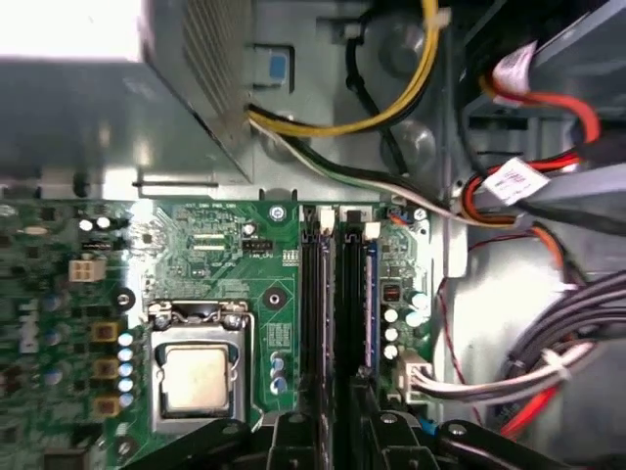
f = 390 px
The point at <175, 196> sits 0.20 m from the camera.
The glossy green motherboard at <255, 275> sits 0.20 m from the camera.
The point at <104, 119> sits 0.08 m from the camera.
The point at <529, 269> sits 0.22 m from the camera.
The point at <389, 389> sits 0.19 m from the camera.
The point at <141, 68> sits 0.06 m from the camera.
